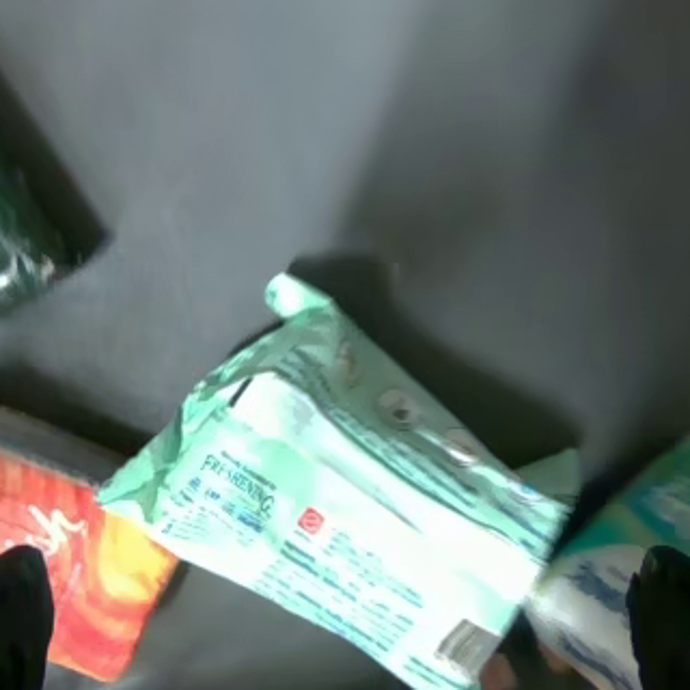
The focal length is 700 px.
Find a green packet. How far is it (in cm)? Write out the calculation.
Location: (313, 484)
Endpoints: (195, 389), (521, 603)
Size in pixels = √((521 − 195)² + (603 − 389)²) = 390 px
True size ≈ 9.8 cm
Depth = focal length × true size ÷ size in pixels = 700 × 9.8 ÷ 390 = 17.6 cm
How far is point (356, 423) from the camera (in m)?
0.167
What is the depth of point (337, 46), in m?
0.182
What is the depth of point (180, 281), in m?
0.190
